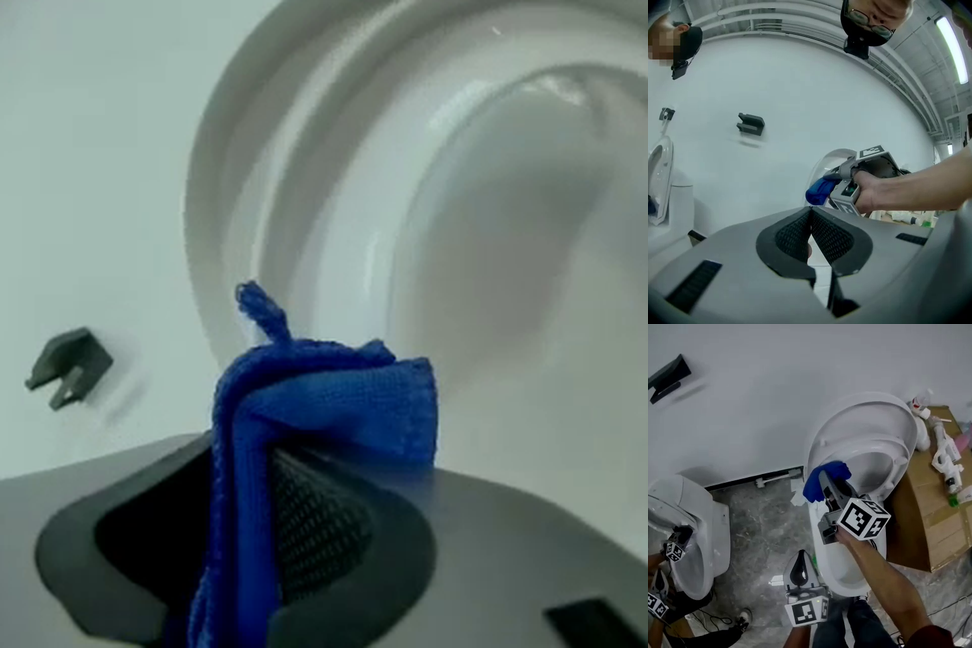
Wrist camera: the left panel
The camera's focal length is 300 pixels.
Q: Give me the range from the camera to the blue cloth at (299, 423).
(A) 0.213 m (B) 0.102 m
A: (B)
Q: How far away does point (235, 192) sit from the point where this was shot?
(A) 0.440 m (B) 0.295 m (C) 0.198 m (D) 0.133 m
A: (C)
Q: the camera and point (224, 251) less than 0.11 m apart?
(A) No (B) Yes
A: (A)
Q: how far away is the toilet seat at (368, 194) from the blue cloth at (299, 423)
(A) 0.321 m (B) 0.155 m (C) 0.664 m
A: (B)
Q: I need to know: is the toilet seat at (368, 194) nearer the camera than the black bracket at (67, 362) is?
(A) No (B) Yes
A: (B)
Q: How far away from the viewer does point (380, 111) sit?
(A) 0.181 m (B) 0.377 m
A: (A)
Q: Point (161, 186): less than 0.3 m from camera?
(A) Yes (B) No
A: (B)
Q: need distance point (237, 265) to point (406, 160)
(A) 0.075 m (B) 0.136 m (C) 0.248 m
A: (B)
